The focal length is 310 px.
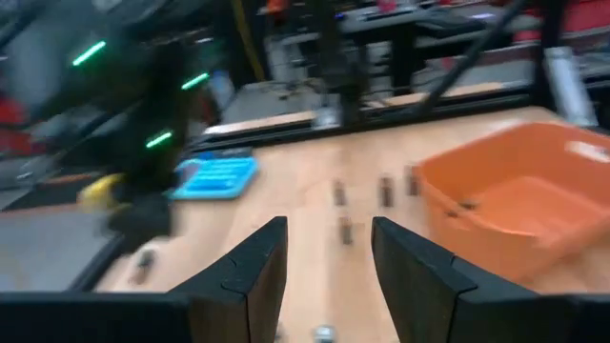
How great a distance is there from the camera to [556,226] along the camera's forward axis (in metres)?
0.335

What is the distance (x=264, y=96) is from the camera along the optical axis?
4092 millimetres

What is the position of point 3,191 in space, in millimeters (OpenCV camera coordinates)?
(-2961, 168, 2977)

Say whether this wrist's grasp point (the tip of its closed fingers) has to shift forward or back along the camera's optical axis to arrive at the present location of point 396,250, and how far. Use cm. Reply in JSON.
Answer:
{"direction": "back", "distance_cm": 2.5}

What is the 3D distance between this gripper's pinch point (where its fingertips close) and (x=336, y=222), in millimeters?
313

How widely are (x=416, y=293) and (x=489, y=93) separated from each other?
0.714 m

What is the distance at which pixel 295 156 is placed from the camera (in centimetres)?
60.7

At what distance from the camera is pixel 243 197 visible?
515mm

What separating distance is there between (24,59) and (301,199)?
351 millimetres

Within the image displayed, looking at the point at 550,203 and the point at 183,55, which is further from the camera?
the point at 550,203

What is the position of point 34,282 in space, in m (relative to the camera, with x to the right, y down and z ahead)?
(-1.553, 0.614, 1.739)

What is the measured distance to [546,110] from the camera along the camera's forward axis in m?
0.579

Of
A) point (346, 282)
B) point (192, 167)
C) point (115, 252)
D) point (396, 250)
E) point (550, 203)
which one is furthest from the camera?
point (192, 167)

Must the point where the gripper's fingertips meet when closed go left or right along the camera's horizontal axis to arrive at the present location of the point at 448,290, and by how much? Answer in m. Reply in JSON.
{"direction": "right", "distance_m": 0.018}

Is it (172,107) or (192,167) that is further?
(192,167)

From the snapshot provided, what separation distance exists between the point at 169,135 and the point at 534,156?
430mm

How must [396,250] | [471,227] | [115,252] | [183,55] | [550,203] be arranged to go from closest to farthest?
1. [396,250]
2. [183,55]
3. [471,227]
4. [550,203]
5. [115,252]

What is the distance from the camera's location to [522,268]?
0.266 m

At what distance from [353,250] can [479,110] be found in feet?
1.455

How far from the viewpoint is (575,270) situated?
0.290m

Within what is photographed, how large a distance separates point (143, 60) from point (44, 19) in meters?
0.057

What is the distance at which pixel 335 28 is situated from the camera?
526mm

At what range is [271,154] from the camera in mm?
631

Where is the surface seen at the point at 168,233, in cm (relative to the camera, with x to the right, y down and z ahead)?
(-10.9, 4.6, 24.1)

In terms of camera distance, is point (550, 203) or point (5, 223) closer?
point (550, 203)

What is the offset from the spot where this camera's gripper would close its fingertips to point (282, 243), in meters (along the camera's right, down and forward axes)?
(-0.017, 0.000, -0.024)

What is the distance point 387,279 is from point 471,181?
361 millimetres
